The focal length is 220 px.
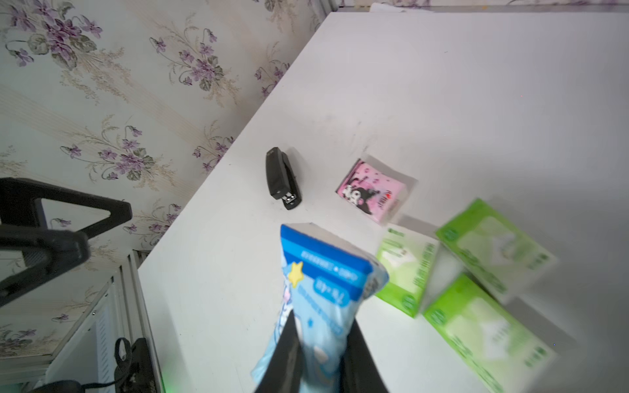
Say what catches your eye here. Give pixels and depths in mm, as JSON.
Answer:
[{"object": "green packs", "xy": [490, 245], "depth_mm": 190}, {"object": "light blue tissue pack", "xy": [323, 272], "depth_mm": 77}]

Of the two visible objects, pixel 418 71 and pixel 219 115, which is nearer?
pixel 418 71

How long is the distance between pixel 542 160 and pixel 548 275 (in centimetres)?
10.6

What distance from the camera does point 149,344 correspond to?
373 millimetres

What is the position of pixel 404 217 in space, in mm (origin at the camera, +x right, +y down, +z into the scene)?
(106, 25, 261)

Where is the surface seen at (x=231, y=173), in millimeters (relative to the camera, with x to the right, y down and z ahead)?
(-173, -42, 455)

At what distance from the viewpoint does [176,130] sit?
0.475 meters

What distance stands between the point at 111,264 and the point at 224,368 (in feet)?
1.323

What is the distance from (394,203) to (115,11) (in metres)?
0.511

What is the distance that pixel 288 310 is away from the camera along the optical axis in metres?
0.091

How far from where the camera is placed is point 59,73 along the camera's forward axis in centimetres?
34.3

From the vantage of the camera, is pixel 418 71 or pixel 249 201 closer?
pixel 418 71

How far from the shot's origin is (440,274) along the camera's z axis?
224mm

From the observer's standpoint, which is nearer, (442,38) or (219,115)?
(442,38)

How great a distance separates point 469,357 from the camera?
0.171 meters

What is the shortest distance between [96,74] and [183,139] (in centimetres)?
16.0

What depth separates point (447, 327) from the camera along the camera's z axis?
18.4 cm

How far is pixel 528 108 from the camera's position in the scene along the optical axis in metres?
0.245
